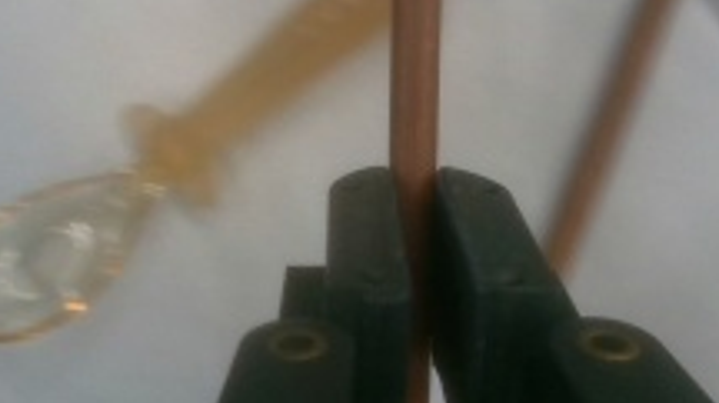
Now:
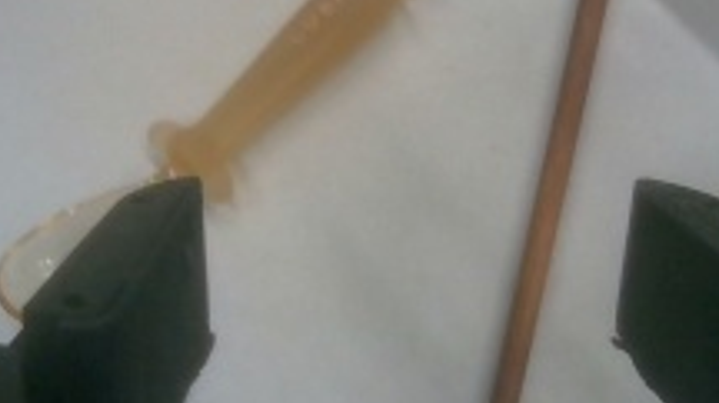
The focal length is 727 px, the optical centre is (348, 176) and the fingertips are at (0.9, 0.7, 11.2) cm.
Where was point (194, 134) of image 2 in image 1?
[179, 124]
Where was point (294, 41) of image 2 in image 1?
[305, 32]
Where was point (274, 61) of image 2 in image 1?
[279, 50]
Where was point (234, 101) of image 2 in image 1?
[229, 91]
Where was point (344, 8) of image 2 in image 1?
out of view
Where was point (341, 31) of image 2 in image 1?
[359, 21]
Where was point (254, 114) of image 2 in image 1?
[249, 106]
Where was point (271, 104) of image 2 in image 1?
[268, 96]
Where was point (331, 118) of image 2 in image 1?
[334, 114]
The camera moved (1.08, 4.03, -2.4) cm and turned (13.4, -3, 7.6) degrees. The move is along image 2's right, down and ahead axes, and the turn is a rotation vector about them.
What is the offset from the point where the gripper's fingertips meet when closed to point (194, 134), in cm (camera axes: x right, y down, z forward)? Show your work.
In image 1: (179, 124)
Lens distortion: small
Corrected for the turn = (179, 124) rotated by (-13.4, 3, -7.6) degrees = (223, 315)
Disparity in y = 315 - 134 = 181 px
Pixels from centre = 315 - 176 = 139 px
Depth = (focal length * move down - pixels from centre * move ahead) / disparity = (727 * 4.03 - 139 * (-2.4)) / 181 = (2929.81 - (-333.6)) / 181 = 3263.41 / 181 = 18.0 cm
Right of the camera = (x - centre x) * depth / focal length = (194 - 348) * 18.0 / 727 = -3.8 cm
Down from the camera = (y - centre y) * depth / focal length = (134 - 176) * 18.0 / 727 = -1.0 cm
From the fingertips = (right, down, depth) - fingertips = (-3.8, -1.0, 18.0) - (0.9, 0.7, 11.2) = (-4.7, -1.7, 6.8) cm
If I closed now, would that point be between the fingertips? no
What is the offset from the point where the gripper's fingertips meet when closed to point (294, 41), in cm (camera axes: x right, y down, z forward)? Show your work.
In image 1: (305, 32)
Lens distortion: small
Corrected for the turn = (305, 32) rotated by (-13.4, 3, -7.6) degrees = (336, 208)
Disparity in y = 208 - 41 = 167 px
Pixels from centre = 208 - 176 = 32 px
Depth = (focal length * move down - pixels from centre * move ahead) / disparity = (727 * 4.03 - 32 * (-2.4)) / 167 = (2929.81 - (-76.8)) / 167 = 3006.61 / 167 = 18.0 cm
Right of the camera = (x - centre x) * depth / focal length = (294 - 348) * 18.0 / 727 = -1.3 cm
Down from the camera = (y - centre y) * depth / focal length = (41 - 176) * 18.0 / 727 = -3.3 cm
From the fingertips = (right, down, depth) - fingertips = (-1.3, -3.3, 18.0) - (0.9, 0.7, 11.2) = (-2.2, -4.0, 6.8) cm
If I closed now, would that point be between the fingertips? no
